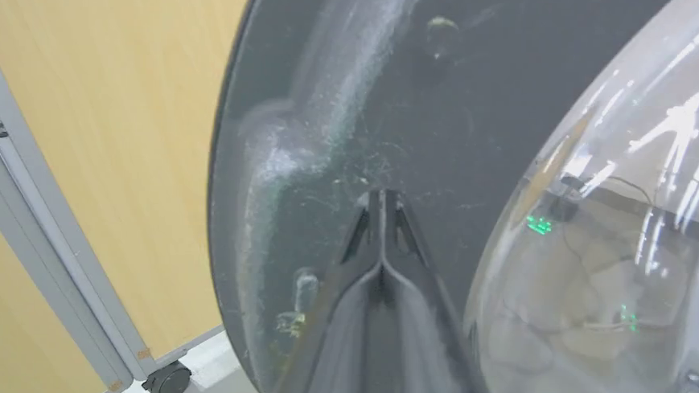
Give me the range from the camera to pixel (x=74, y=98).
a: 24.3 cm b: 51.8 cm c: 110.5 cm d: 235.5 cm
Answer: b
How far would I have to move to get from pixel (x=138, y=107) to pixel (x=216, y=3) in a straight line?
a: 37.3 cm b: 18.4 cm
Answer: b
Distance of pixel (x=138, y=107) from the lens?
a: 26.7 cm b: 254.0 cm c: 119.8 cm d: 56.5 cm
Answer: d
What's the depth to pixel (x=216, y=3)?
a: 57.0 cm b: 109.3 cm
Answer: a
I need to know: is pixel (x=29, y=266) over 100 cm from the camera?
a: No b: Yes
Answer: a
